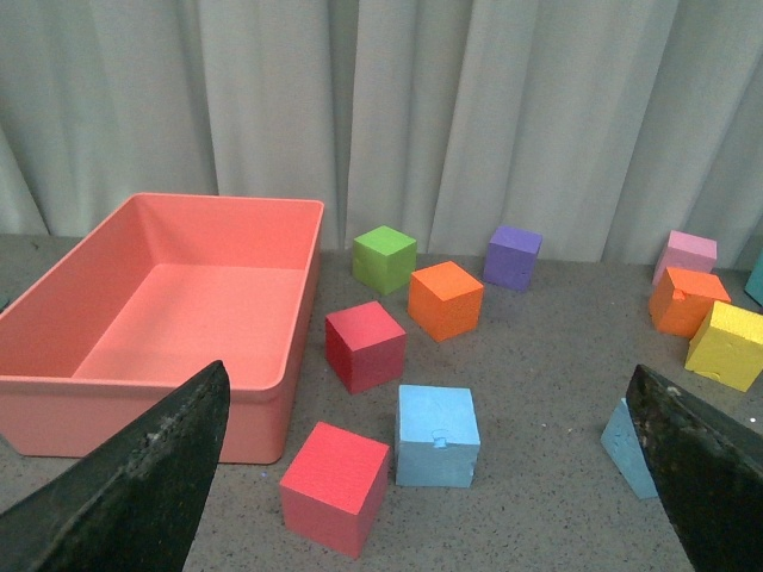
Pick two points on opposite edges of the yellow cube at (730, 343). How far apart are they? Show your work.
Actual span ≈ 8.1 cm
Endpoints: (717, 380), (743, 310)
Span in the image = √((743 − 717)² + (380 − 310)²) = 75 px
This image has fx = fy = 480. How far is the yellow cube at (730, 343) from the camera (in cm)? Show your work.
Distance from the camera = focal length × actual span / span in the image = 480 × 8.1 / 75 = 51.8 cm
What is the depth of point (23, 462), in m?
0.389
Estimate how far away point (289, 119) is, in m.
0.614
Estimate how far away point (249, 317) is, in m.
0.566
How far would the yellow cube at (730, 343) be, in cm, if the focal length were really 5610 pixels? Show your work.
Distance from the camera = focal length × actual span / span in the image = 5610 × 8.1 / 75 = 605.9 cm
